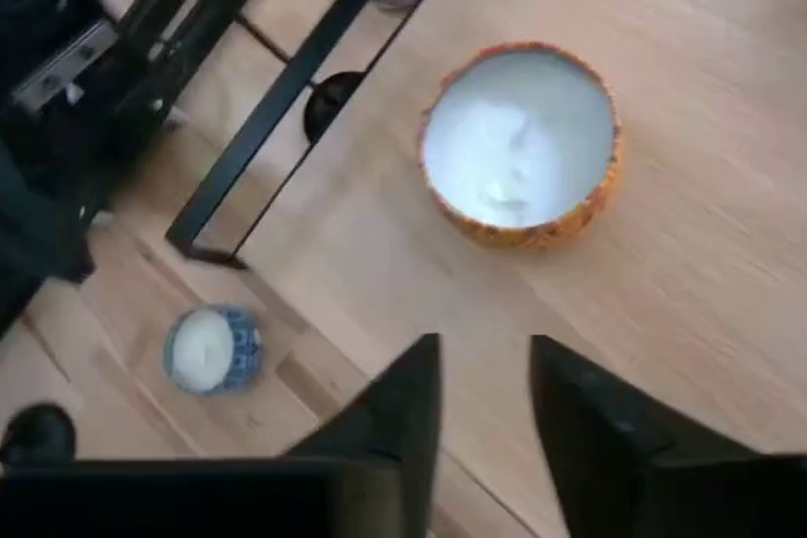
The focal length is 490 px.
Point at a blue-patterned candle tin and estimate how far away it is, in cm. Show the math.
Position in the image: (247, 342)
Endpoints: (163, 350), (260, 350)
Size in the image = 260 - 163 = 97 px
Real size: about 6.8 cm
Distance = focal length * real size / size in the image = 490 * 6.8 / 97 = 34.4 cm
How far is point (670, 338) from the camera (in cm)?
15.4
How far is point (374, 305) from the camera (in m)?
0.181
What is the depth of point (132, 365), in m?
0.383
